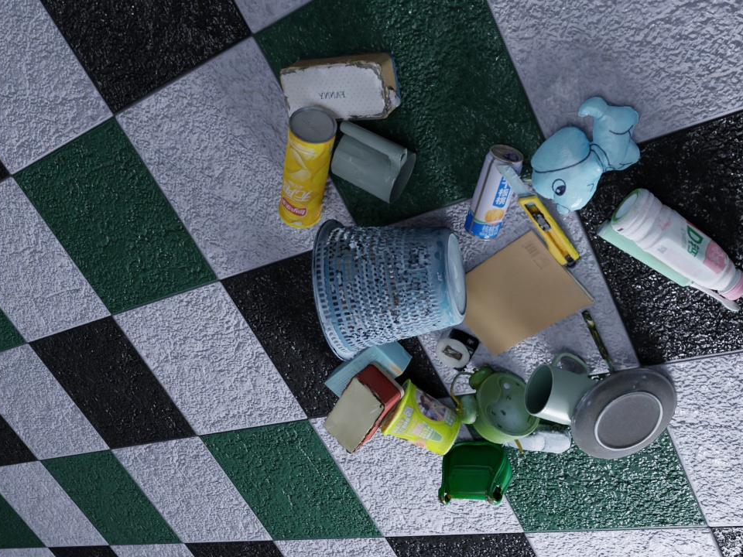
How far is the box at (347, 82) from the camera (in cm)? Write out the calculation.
Endpoints: (283, 94), (397, 82)
Real size ≈ 16.7 cm
Size in the image = √((397 − 283)² + (94 − 82)²) = 115 px
Focal length ≈ 710 px
Distance from the camera = focal length × real size / size in the image = 710 × 16.7 / 115 = 103.1 cm
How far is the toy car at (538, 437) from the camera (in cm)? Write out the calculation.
Endpoints: (505, 444), (569, 448)
Real size ≈ 11.5 cm
Size in the image = √((569 − 505)² + (448 − 444)²) = 64 px
Distance from the camera = focal length × real size / size in the image = 710 × 11.5 / 64 = 127.6 cm
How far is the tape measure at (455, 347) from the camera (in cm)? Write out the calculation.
Endpoints: (465, 331), (445, 366)
Real size ≈ 6.9 cm
Size in the image = √((465 − 445)² + (366 − 331)²) = 40 px
Distance from the camera = focal length × real size / size in the image = 710 × 6.9 / 40 = 122.5 cm
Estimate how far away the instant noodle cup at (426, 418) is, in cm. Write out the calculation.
Endpoints: (396, 405), (456, 437)
Real size ≈ 12.6 cm
Size in the image = √((456 − 396)² + (437 − 405)²) = 68 px
Distance from the camera = focal length × real size / size in the image = 710 × 12.6 / 68 = 131.6 cm
